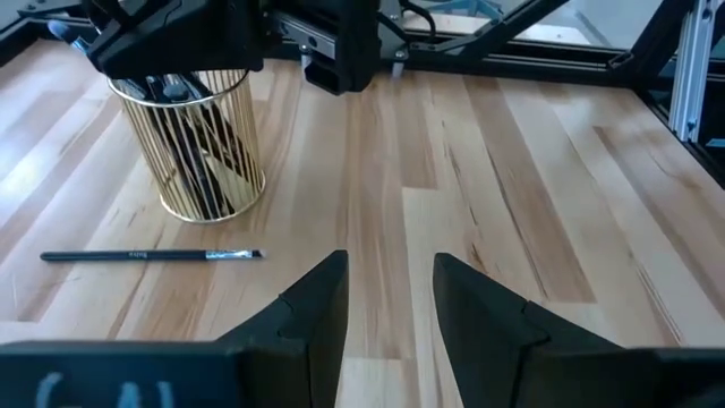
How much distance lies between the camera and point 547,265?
0.274m

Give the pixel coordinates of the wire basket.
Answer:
[194,144]

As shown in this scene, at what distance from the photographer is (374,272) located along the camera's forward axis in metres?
0.257

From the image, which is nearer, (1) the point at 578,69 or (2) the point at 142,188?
(2) the point at 142,188

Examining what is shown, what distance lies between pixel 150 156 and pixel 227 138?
1.99 inches

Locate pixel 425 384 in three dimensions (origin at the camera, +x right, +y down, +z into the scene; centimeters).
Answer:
(3.5, 10.2, 21.0)

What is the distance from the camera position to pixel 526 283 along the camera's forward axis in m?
0.262

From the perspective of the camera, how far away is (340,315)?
0.278 feet

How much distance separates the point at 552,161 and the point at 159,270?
35.1cm

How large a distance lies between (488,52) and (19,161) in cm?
47.4

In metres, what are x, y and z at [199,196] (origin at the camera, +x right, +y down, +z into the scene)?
(-0.117, -0.007, 0.260)

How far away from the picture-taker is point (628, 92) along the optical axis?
466mm

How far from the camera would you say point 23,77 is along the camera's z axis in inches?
14.58

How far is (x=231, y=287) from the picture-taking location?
23.9 cm

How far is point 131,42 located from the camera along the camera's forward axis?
18.0 cm

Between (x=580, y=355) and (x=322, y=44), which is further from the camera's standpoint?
(x=322, y=44)

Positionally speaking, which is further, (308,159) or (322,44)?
(308,159)

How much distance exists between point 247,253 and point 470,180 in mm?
199
